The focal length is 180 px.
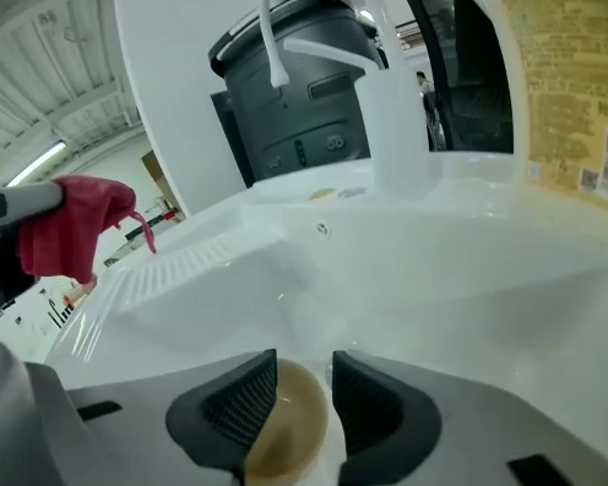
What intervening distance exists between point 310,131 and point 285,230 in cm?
39.4

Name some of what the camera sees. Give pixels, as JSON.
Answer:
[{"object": "bowl", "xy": [291, 441]}]

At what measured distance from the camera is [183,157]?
558 millimetres

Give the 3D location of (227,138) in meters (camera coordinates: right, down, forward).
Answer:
(-0.313, -0.435, 0.693)

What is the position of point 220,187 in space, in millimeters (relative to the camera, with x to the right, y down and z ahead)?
(-316, -213, 661)

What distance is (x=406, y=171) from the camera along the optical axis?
15.5cm

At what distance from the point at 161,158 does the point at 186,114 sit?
18.1 cm

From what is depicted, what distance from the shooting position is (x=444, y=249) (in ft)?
0.411

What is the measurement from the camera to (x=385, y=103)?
0.132 meters

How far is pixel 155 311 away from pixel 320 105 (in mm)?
606

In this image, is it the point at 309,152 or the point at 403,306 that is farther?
the point at 309,152

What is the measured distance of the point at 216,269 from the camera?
0.251 meters

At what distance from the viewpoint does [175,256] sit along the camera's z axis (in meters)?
0.328

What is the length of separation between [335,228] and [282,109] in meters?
0.515

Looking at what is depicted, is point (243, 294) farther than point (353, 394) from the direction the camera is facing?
Yes

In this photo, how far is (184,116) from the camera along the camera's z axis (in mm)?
527

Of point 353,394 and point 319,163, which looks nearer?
point 353,394

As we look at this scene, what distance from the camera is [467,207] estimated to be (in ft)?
0.379
